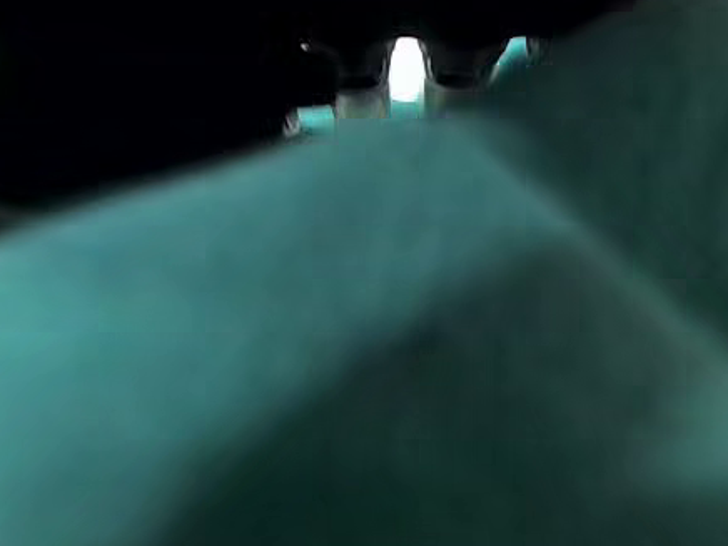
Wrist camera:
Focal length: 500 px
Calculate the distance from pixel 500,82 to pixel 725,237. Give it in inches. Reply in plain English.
Best guess: 1.5 inches.
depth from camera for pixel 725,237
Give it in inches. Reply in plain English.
Around 2.6 inches.
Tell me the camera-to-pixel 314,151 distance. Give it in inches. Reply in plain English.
The camera is 2.5 inches from pixel 314,151.
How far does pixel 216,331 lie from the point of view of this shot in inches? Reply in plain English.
It's roughly 2.1 inches from the lens.
